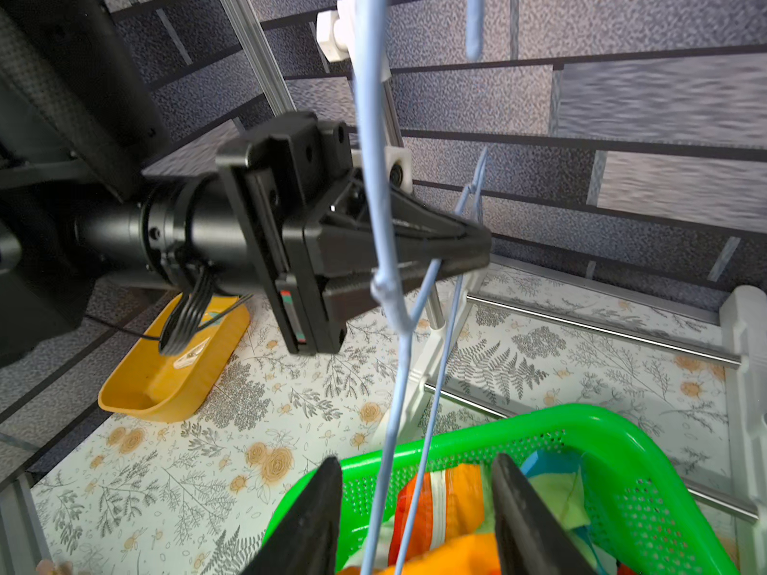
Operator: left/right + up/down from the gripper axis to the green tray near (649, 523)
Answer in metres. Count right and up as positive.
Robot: 0.216, -0.223
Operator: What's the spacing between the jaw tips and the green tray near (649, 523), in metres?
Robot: 0.330
